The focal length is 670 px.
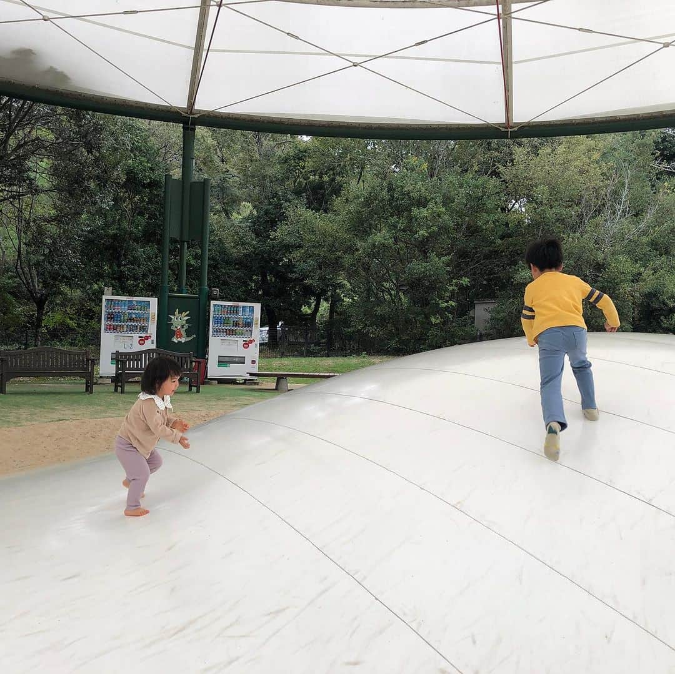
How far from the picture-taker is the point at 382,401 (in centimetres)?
518

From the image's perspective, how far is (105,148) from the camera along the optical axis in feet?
68.9

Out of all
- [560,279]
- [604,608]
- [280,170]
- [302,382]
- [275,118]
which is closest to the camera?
[604,608]

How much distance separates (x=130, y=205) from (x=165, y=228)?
42.3ft

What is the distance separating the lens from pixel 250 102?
49.2 feet

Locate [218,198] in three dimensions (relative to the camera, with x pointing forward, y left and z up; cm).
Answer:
(3159, 560, 652)

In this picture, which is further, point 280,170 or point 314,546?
point 280,170

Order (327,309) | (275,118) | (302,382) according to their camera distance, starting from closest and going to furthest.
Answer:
1. (275,118)
2. (302,382)
3. (327,309)

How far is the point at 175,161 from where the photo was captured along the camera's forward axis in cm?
3341

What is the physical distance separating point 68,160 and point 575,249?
17.0 metres

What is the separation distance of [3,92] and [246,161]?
2002 centimetres

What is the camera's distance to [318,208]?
32.2 m

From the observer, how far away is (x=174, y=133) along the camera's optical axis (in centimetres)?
3262

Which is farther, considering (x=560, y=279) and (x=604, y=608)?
(x=560, y=279)

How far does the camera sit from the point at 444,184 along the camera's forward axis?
982 inches

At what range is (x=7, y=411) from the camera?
1112 cm

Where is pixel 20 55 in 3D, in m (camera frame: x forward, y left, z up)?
(12.73, 6.00, 5.34)

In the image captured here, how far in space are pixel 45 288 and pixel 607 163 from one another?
22.8 metres

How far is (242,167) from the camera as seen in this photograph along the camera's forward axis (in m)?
32.7

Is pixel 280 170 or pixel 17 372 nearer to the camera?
pixel 17 372

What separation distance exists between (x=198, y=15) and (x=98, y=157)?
9.92 m

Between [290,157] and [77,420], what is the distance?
2378 cm

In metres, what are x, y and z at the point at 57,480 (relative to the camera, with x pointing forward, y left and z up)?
(4.84, 2.02, -1.04)
